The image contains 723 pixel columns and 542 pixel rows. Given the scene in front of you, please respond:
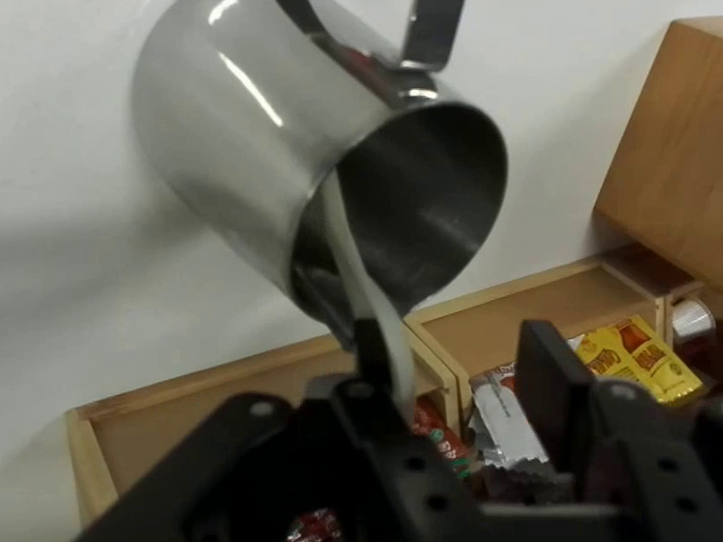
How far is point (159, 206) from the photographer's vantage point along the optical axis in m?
0.225

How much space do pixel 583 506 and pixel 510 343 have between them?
24.7 cm

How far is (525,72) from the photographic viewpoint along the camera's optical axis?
292 mm

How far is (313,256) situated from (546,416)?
0.064m

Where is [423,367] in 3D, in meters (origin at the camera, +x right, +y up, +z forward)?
(0.029, -0.046, 0.314)

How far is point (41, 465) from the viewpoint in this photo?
0.261 meters

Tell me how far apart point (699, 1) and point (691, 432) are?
0.286 m

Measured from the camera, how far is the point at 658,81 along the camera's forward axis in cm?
34.0

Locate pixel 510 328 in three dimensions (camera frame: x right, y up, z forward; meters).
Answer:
(0.079, -0.031, 0.352)

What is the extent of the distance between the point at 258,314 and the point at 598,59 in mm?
199

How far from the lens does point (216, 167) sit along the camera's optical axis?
6.48 inches

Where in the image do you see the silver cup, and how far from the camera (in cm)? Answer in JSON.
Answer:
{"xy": [257, 98], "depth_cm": 15.6}

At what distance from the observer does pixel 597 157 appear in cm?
36.1

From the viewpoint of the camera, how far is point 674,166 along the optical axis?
13.50 inches

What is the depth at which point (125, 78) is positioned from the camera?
0.638ft

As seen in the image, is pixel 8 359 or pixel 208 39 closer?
pixel 208 39

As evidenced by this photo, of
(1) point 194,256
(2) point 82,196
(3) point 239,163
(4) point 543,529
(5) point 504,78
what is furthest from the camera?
(5) point 504,78

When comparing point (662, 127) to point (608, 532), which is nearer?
point (608, 532)

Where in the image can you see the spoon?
(374, 300)
